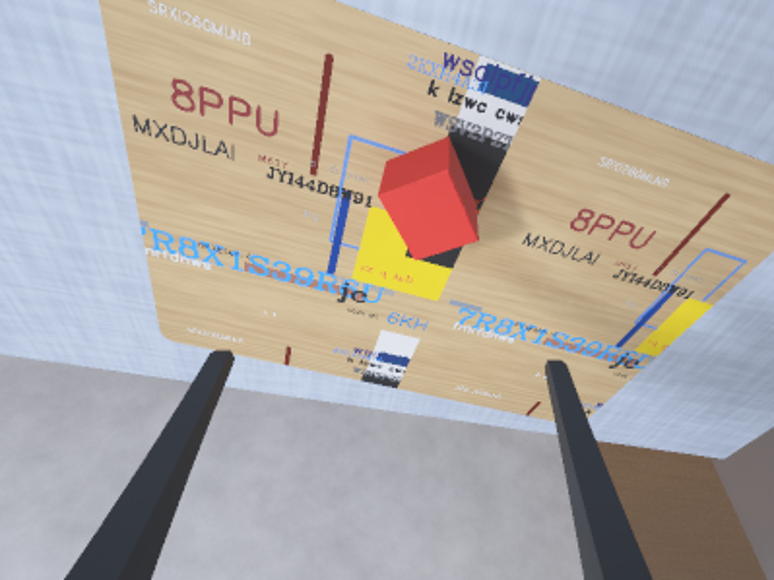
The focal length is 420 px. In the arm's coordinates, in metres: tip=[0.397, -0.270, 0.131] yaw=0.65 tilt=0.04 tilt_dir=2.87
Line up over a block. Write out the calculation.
Block: pixel (429, 200)
Going straight down, the gripper lands at: (410, 208)
Error right in the picture ≈ 0.009 m
Error up in the picture ≈ 0.005 m
Picture right, in the arm's axes = (cos(yaw), sin(yaw)) = (cos(0.65), sin(0.65)) = (0.796, 0.605)
Picture up, in the arm's axes = (-sin(yaw), cos(yaw)) = (-0.605, 0.796)
Move = error right × picture right + error up × picture up = 0.009 × (0.796, 0.605) + 0.005 × (-0.605, 0.796) = (0.004, 0.009) m
New position = tip + move = (0.397, -0.270) + (0.004, 0.009) = (0.401, -0.261) m
Distance to move = √(0.004² + 0.009²) = 0.010 m
Already lined up (within 0.02 m)? 0.010 < 0.02, so yes
